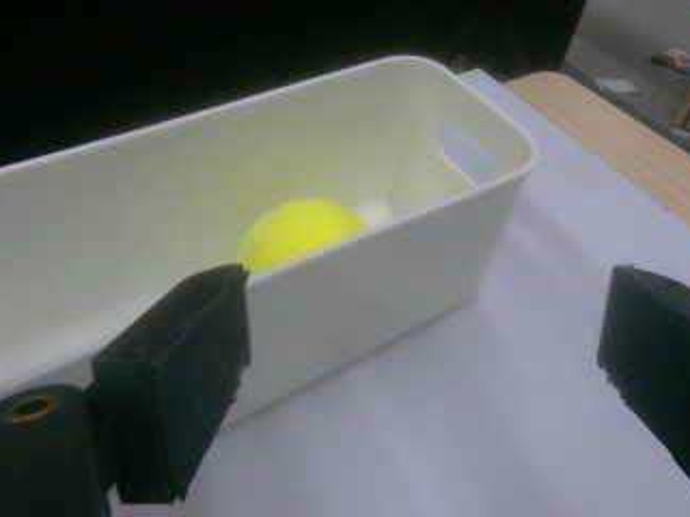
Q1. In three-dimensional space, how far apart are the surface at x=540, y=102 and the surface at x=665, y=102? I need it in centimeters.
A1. 146.5 centimeters

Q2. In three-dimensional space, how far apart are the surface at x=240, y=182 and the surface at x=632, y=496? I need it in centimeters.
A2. 22.3 centimeters

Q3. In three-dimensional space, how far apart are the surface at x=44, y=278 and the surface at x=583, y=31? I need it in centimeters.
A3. 217.5 centimeters

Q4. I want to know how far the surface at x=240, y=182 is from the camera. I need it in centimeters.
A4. 23.0 centimeters

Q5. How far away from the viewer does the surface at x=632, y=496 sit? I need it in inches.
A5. 7.3 inches

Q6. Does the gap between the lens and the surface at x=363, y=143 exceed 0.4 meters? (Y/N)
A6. N

